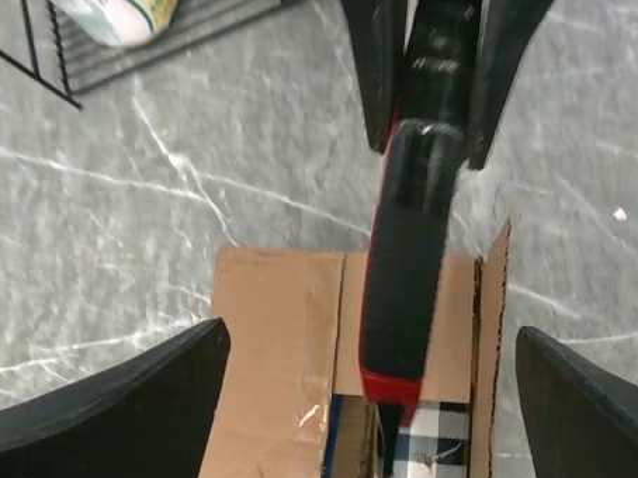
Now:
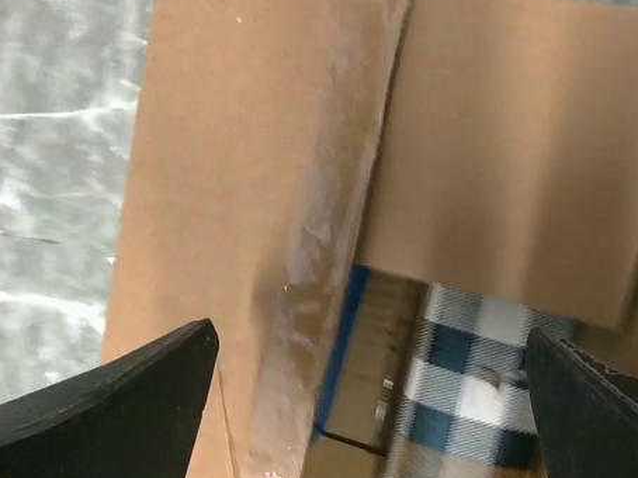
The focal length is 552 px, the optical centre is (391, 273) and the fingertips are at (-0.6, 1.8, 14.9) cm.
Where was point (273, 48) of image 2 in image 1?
[279, 291]
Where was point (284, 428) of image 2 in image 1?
out of view
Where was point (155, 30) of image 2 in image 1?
[216, 288]
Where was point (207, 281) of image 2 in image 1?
[251, 416]
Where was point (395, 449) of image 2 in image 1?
out of view
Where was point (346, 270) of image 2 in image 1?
[328, 396]
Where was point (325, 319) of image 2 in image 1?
[320, 425]
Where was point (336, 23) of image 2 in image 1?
[310, 275]
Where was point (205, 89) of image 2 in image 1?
[246, 315]
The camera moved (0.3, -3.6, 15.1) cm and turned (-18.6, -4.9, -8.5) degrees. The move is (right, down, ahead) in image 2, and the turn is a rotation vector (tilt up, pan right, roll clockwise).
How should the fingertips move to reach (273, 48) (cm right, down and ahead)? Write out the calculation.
In image 1: (279, 291)
Lens distortion: small
Without the rotation = (279, 291) rotated by (18.6, 4.9, 8.5) degrees = (336, 94)
Disparity in x = 336 - 273 = 63 px
Pixels from centre = 336 - 391 = -55 px
Depth = (focal length · move right - pixels from centre · move ahead) / disparity = (552 · 0.3 - (-55) · 15.1) / 63 = (165.6 - (-830.5)) / 63 = 996.1 / 63 = 15.8 cm
Right of the camera = (x - centre x) · depth / focal length = (273 - 391) · 15.8 / 552 = -3.4 cm
Down from the camera = (y - centre y) · depth / focal length = (48 - 273) · 15.8 / 552 = -6.4 cm
From the fingertips = (right, down, depth) - fingertips = (-3.4, -6.4, 15.8) - (-0.6, 1.8, 14.9) = (-2.8, -8.2, 0.9) cm
If I closed now, would that point be between the fingertips? no
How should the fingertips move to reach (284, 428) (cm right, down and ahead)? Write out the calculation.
In image 1: out of view, so can't triangulate
Depth by eye ≈ 16.9 cm
Right of the camera = (x - centre x) · depth / focal length = (284 - 391) · 16.9 / 552 = -3.3 cm
Down from the camera = (y - centre y) · depth / focal length = (428 - 273) · 16.9 / 552 = 4.7 cm
From the fingertips = (right, down, depth) - fingertips = (-3.3, 4.7, 16.9) - (-0.6, 1.8, 14.9) = (-2.7, 2.9, 2.0) cm
If I closed now, would that point be between the fingertips? no
